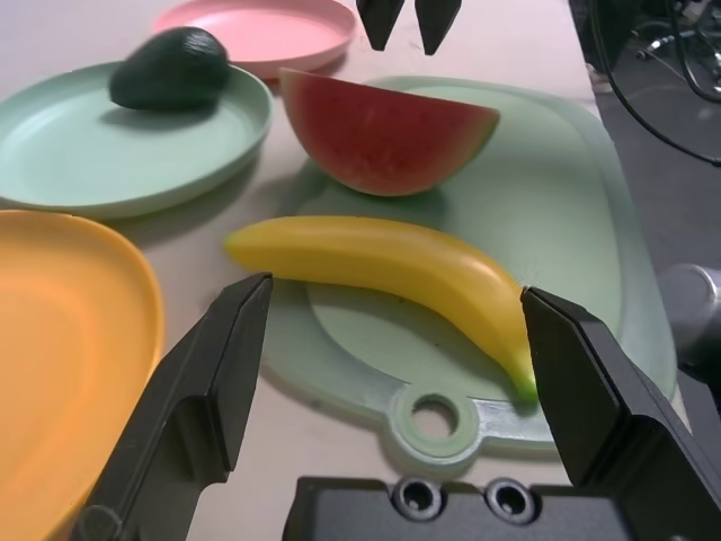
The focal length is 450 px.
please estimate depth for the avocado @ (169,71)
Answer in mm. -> 324 millimetres
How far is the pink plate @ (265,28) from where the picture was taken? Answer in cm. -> 48.0 centimetres
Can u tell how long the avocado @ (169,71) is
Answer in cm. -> 8.5 centimetres
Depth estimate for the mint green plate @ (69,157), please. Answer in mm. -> 310 millimetres
